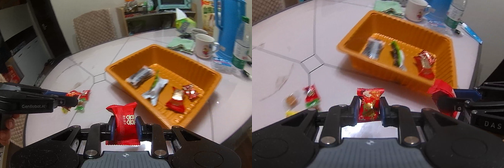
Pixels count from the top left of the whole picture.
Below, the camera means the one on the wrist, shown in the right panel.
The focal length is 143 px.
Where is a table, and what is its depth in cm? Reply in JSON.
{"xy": [278, 43], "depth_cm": 37.4}
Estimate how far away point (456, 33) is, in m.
0.561
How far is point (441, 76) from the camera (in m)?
0.338
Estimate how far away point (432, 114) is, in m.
0.085
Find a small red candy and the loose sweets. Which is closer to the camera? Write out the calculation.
Small red candy: at (369, 104), depth ≈ 15.0 cm
Loose sweets: at (312, 96), depth ≈ 26.5 cm
Comparison: 15.0 < 26.5
Closer: small red candy
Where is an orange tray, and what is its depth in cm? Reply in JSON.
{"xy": [446, 60], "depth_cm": 34.4}
